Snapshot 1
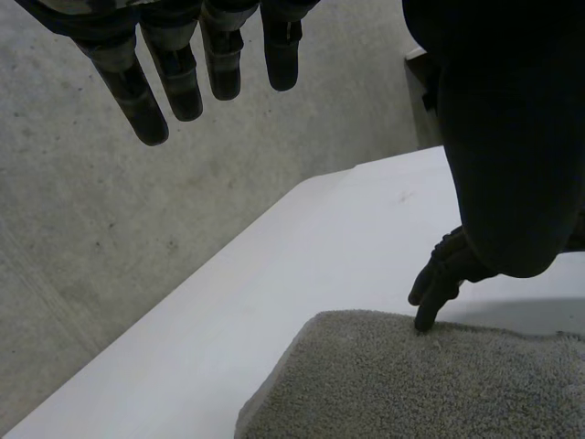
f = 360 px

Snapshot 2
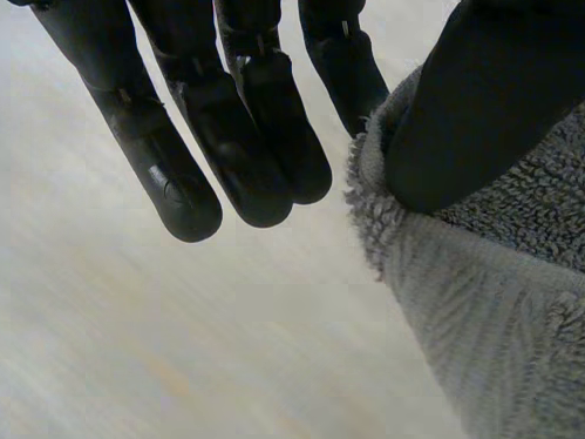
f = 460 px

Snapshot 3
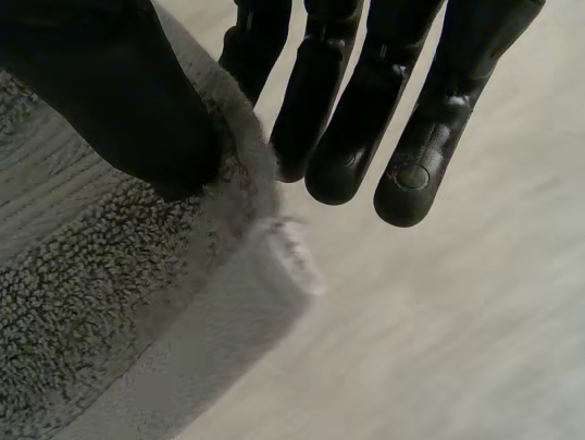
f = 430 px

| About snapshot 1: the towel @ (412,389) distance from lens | 25.6 centimetres. |
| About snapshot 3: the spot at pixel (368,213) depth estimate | 57.0 centimetres. |
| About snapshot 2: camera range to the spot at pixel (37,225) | 63.0 centimetres. |
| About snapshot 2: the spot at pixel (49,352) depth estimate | 56.9 centimetres. |
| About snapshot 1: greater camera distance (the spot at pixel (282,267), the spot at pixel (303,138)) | The spot at pixel (303,138). |
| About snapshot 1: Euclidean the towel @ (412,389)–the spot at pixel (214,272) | 49.3 centimetres. |
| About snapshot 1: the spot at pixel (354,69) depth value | 127.5 centimetres. |
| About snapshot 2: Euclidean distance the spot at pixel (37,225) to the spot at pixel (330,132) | 41.4 centimetres. |
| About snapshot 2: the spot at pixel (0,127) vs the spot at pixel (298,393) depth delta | 18.4 centimetres. |
